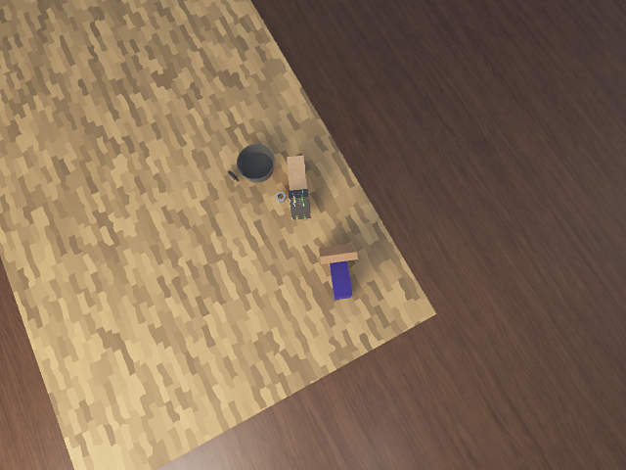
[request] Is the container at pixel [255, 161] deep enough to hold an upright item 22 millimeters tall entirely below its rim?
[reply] Yes
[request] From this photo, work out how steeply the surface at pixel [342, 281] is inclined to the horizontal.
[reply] 0°
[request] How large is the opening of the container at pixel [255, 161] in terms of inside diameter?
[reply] 98 millimeters
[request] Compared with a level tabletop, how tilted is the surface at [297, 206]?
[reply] 61°
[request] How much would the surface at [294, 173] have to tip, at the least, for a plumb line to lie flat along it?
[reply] 90°
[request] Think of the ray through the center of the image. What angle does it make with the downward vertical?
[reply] 13°
